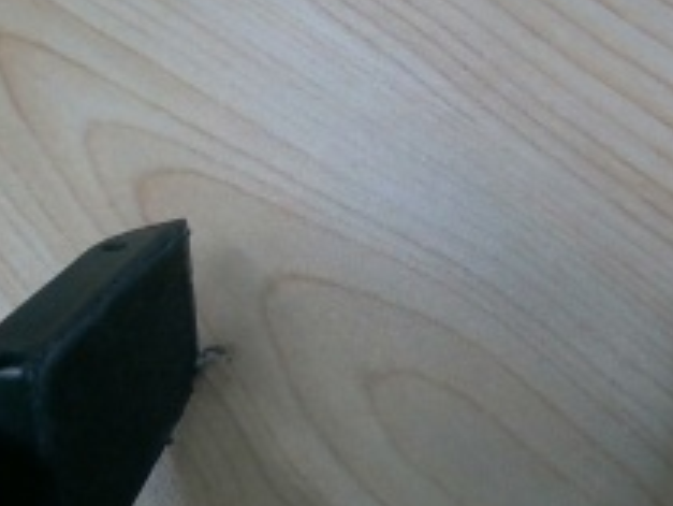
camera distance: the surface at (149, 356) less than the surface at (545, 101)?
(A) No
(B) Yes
B
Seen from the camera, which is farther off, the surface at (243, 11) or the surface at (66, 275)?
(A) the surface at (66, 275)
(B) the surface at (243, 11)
B
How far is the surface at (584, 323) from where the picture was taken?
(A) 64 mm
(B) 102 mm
B
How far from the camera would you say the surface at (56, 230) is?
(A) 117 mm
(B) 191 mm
A
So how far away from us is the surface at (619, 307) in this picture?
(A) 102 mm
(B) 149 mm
A
